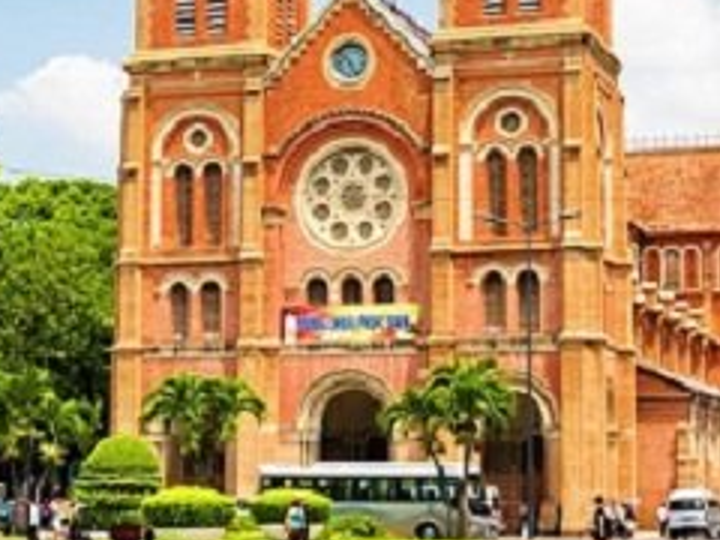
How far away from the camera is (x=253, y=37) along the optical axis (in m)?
74.6

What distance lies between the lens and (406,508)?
203 feet

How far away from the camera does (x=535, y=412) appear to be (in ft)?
229

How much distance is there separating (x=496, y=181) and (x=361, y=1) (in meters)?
8.21

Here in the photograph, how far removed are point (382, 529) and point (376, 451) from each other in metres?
12.5

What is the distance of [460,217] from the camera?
71.5 metres

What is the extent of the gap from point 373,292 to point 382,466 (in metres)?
11.3

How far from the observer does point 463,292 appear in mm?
70953

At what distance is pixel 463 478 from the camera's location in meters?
59.3

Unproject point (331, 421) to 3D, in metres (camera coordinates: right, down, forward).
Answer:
(-1.01, 5.32, 74.08)

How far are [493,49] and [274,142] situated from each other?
28.0 feet

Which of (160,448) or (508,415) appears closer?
(508,415)

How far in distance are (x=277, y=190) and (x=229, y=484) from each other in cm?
1041

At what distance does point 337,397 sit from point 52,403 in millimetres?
11740

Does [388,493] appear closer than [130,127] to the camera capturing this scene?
Yes

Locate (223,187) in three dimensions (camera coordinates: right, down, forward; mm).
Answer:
(-4847, -2928, 74578)

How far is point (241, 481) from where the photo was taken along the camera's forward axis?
71.6 meters

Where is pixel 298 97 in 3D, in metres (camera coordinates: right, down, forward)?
(-2.17, -6.09, 74.23)

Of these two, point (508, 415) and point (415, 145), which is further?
point (415, 145)

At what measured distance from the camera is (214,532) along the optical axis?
43.6m

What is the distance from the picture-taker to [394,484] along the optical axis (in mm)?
62356
